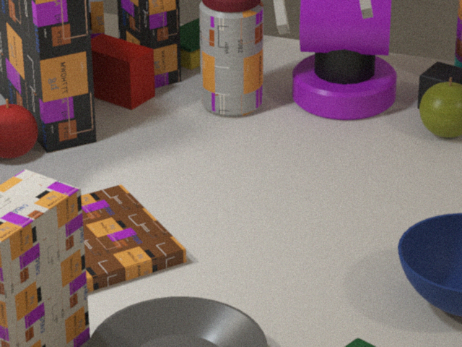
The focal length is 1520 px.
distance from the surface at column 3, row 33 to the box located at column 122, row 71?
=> ~0.14 m
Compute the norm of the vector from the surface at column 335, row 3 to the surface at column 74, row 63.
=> ~0.30 m
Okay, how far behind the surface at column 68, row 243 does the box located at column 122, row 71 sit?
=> ~0.46 m
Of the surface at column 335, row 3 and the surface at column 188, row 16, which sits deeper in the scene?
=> The surface at column 188, row 16
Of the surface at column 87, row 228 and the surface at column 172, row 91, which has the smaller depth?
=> The surface at column 87, row 228
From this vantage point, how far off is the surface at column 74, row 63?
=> ~1.64 m
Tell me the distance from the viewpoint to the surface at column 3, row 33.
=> ~1.74 m
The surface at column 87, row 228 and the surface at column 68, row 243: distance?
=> ~0.22 m
